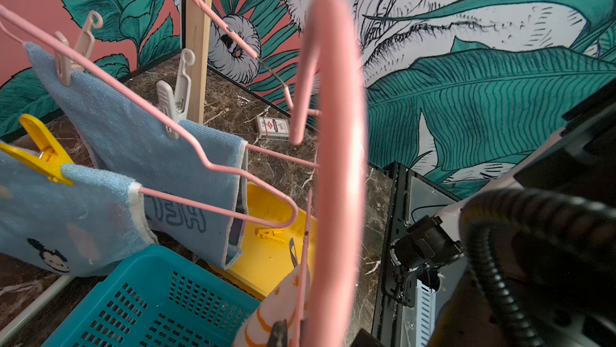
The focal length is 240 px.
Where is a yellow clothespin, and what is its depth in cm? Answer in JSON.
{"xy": [52, 157], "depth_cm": 16.7}
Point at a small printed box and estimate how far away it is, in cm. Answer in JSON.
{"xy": [274, 128], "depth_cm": 61.5}
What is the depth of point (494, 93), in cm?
55.0
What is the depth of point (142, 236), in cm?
25.4
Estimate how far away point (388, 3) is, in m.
0.520
